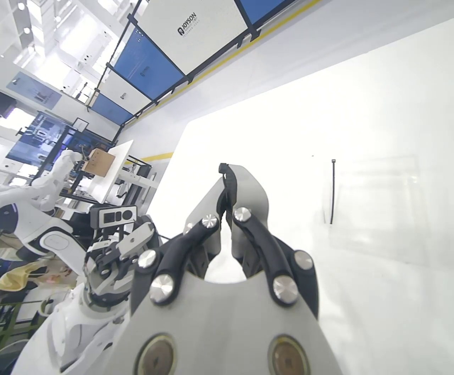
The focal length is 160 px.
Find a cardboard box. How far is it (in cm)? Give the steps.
Position in the image: (100, 162)
Opposite edges: (92, 174), (104, 151)
Size in pixels = sqrt((104 - 92)^2 + (174 - 151)^2) = 26 px
Real size: about 23.8 cm
Depth = focal length * real size / size in pixels = 160 * 23.8 / 26 = 146.5 cm
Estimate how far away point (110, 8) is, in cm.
335.6
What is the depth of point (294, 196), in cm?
28.8
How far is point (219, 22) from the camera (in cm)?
198.8
